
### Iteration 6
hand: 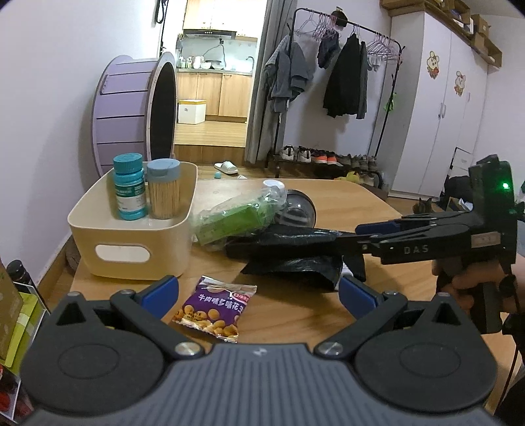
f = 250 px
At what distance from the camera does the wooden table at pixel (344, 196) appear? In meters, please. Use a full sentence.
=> Relative to the camera, the wooden table at pixel (344, 196) sits at a depth of 0.506 metres.
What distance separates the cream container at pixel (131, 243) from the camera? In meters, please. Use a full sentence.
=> In camera coordinates, the cream container at pixel (131, 243) has a depth of 0.201 metres.

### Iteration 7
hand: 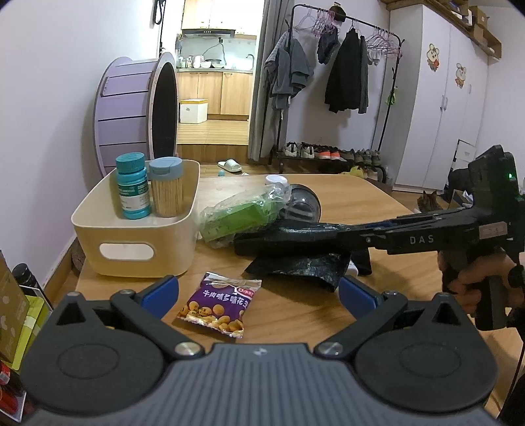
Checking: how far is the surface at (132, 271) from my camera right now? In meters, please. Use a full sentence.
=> The z-distance from the camera to the surface at (132, 271) is 0.223 metres.
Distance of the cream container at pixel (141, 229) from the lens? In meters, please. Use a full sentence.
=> Relative to the camera, the cream container at pixel (141, 229) sits at a depth of 0.198 metres.
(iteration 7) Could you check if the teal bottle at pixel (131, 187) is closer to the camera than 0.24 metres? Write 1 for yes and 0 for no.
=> 0
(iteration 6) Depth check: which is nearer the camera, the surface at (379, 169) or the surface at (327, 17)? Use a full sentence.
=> Between the surface at (379, 169) and the surface at (327, 17), the lens is nearest to the surface at (327, 17).

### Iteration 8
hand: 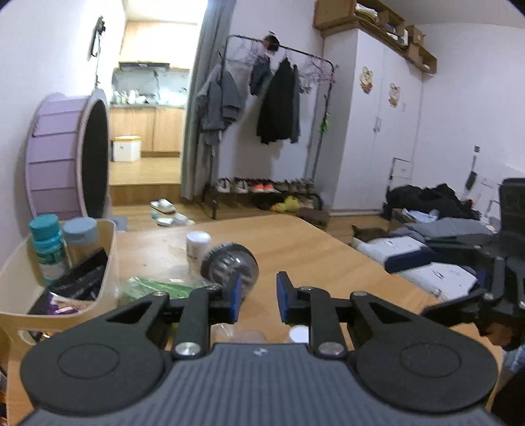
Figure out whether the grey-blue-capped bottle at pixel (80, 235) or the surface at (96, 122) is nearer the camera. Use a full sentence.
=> Weighing the surface at (96, 122) against the grey-blue-capped bottle at pixel (80, 235) for camera distance, the nearer is the grey-blue-capped bottle at pixel (80, 235).
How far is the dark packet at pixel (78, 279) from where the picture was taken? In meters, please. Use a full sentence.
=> The dark packet at pixel (78, 279) is at a depth of 0.223 metres.
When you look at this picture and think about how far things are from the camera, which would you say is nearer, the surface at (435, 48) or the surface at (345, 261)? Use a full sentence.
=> Between the surface at (435, 48) and the surface at (345, 261), the one closer to the camera is the surface at (345, 261).

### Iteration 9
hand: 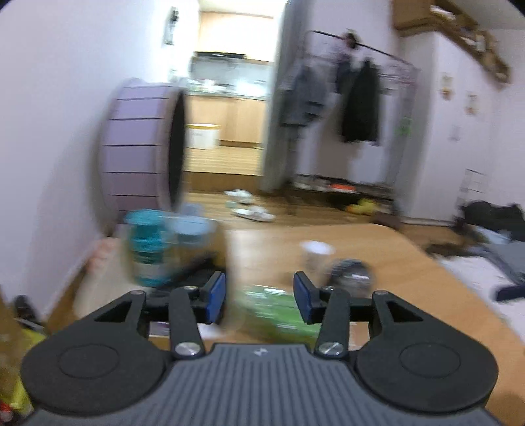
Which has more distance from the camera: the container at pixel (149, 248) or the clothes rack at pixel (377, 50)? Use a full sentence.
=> From the camera's viewpoint, the farther of the clothes rack at pixel (377, 50) and the container at pixel (149, 248) is the clothes rack.
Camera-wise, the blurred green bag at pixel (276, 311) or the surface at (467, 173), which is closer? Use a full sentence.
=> In this photo, of the blurred green bag at pixel (276, 311) and the surface at (467, 173), the one closer to the camera is the blurred green bag at pixel (276, 311).
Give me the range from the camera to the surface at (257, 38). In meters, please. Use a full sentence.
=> The camera depth at the surface at (257, 38) is 2.885 metres.
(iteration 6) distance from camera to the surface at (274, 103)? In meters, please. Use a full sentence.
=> The photo places the surface at (274, 103) at a depth of 1.660 metres.
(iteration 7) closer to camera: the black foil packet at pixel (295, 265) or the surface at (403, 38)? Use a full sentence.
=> From the camera's viewpoint, the closer of the black foil packet at pixel (295, 265) and the surface at (403, 38) is the black foil packet at pixel (295, 265).
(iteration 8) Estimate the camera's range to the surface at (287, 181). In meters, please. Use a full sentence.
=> In camera coordinates, the surface at (287, 181) has a depth of 2.228 metres.
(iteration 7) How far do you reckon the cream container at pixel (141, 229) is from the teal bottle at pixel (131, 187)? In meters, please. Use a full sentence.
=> Taking depth into account, the cream container at pixel (141, 229) and the teal bottle at pixel (131, 187) are 0.139 metres apart.
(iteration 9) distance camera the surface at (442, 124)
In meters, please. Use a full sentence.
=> The distance from the camera to the surface at (442, 124) is 1.539 metres.
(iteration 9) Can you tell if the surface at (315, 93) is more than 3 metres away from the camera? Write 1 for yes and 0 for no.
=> 0
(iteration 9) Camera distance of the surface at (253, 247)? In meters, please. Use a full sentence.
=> From the lens, the surface at (253, 247) is about 0.401 metres away.
